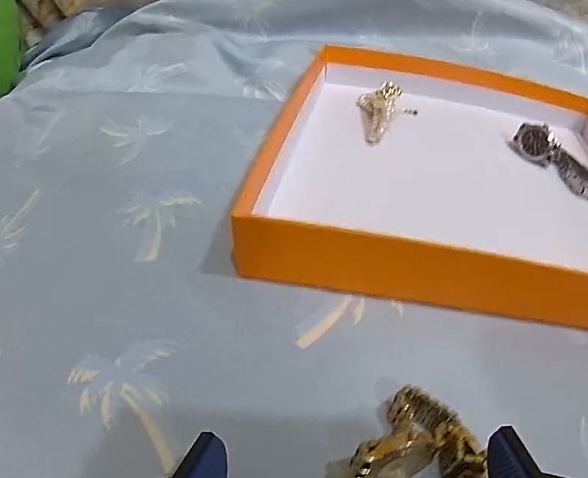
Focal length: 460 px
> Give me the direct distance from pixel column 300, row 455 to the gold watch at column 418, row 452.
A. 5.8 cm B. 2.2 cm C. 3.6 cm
C. 3.6 cm
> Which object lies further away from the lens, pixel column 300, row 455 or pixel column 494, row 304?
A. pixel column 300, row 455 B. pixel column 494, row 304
B. pixel column 494, row 304
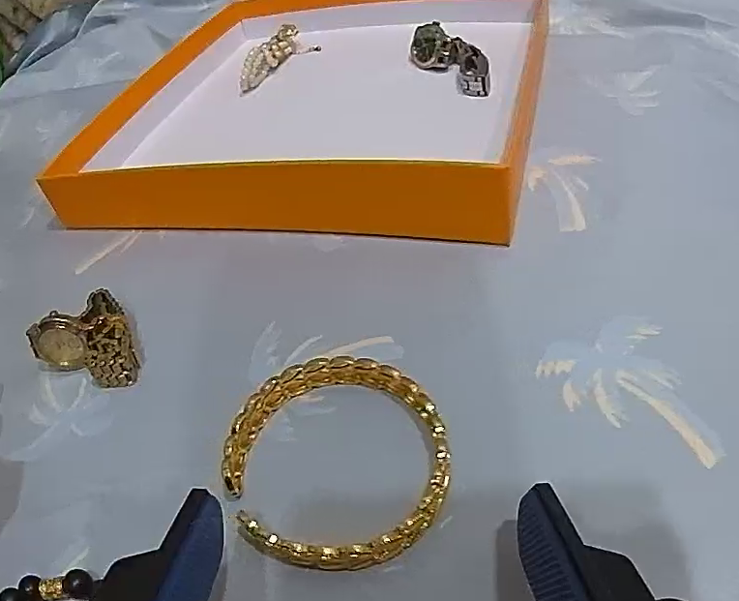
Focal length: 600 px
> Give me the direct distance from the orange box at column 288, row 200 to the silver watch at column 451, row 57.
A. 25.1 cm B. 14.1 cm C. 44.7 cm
B. 14.1 cm
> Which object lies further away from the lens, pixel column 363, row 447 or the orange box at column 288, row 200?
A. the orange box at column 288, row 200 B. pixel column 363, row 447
A. the orange box at column 288, row 200
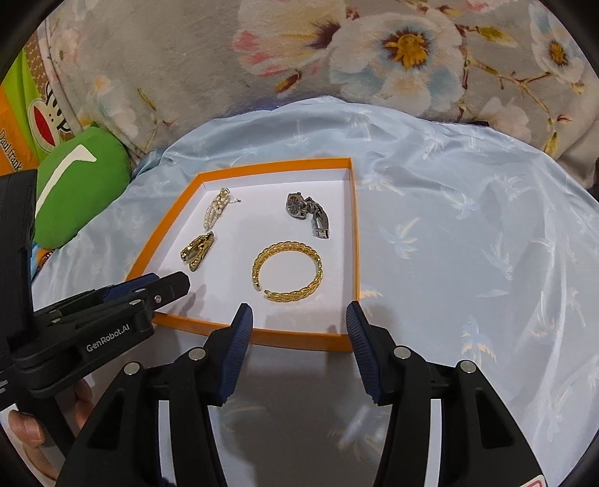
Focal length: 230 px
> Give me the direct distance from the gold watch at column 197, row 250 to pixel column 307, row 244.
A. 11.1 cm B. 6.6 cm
A. 11.1 cm
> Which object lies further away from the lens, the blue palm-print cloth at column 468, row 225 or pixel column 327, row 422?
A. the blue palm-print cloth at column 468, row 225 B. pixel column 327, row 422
A. the blue palm-print cloth at column 468, row 225
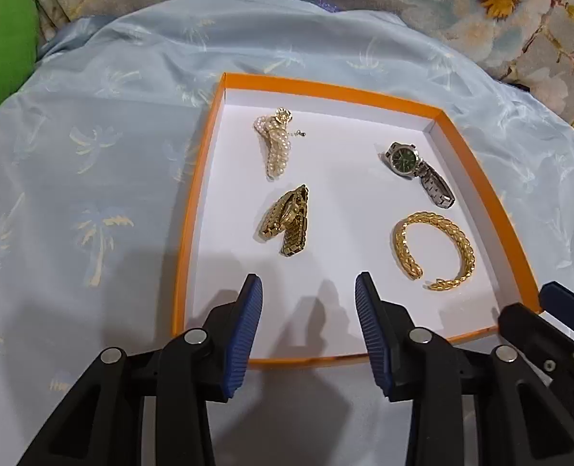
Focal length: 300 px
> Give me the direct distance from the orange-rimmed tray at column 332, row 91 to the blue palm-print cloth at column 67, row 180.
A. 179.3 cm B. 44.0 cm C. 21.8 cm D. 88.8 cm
C. 21.8 cm
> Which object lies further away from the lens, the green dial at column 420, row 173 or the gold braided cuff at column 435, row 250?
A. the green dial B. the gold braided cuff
A. the green dial
